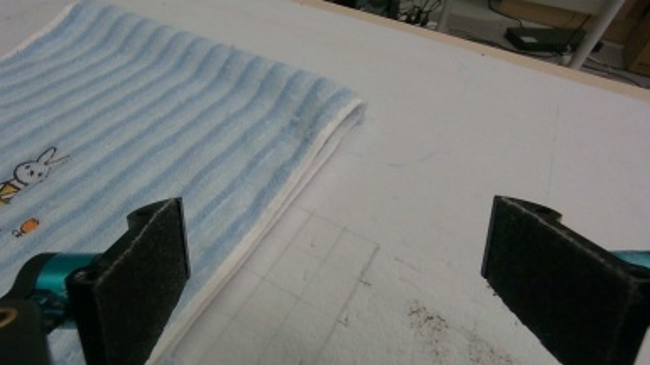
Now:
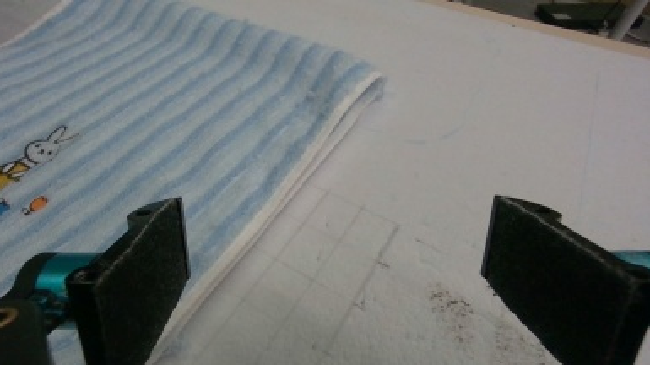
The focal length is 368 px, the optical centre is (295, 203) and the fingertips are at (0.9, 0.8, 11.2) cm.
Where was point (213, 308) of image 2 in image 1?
[204, 327]
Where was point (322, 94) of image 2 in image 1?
[306, 119]
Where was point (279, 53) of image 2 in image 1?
[265, 78]
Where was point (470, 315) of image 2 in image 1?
[445, 329]
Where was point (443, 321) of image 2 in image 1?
[420, 336]
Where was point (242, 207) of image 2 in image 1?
[231, 228]
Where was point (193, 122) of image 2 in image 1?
[182, 145]
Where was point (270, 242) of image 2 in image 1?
[259, 262]
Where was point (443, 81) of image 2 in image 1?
[419, 107]
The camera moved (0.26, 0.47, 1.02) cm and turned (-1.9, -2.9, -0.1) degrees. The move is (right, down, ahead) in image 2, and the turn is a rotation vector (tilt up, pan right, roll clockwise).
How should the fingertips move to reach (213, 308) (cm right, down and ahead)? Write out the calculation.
Same point in image 1: (204, 327)
Lens distortion: small
With the camera's turn undone = (204, 327) rotated by (1.9, 2.9, 0.1) degrees = (224, 312)
Parallax in x = 224 - 213 = 11 px
Pixels from centre = 224 - 295 = -71 px
Depth = (focal length × move right - pixels from centre × move ahead) / parallax = (368 × 0.26 - (-71) × 1.02) / 11 = (95.68 - (-72.42)) / 11 = 168.1 / 11 = 15.3 cm
Right of the camera = (x - centre x) × depth / focal length = (213 - 295) × 15.3 / 368 = -3.4 cm
Down from the camera = (y - centre y) × depth / focal length = (308 - 203) × 15.3 / 368 = 4.4 cm
Offset = (right, down, depth) - fingertips = (-3.4, 4.4, 15.3) - (0.9, 0.8, 11.2) = (-4.3, 3.6, 4.1) cm
If I closed now, would that point be between the fingertips? no
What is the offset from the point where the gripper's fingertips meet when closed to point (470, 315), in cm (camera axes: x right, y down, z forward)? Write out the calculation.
Same point in image 1: (445, 329)
Lens distortion: small
With the camera's turn undone = (445, 329) rotated by (1.9, 2.9, 0.1) degrees = (465, 318)
Parallax in x = 465 - 470 = -5 px, too small to triangulate
Estimated depth ≈ 15.0 cm
Right of the camera = (x - centre x) × depth / focal length = (470 - 295) × 15.0 / 368 = 7.1 cm
Down from the camera = (y - centre y) × depth / focal length = (315 - 203) × 15.0 / 368 = 4.6 cm
Offset = (right, down, depth) - fingertips = (7.1, 4.6, 15.0) - (0.9, 0.8, 11.2) = (6.2, 3.8, 3.8) cm
If I closed now, would that point be between the fingertips? no
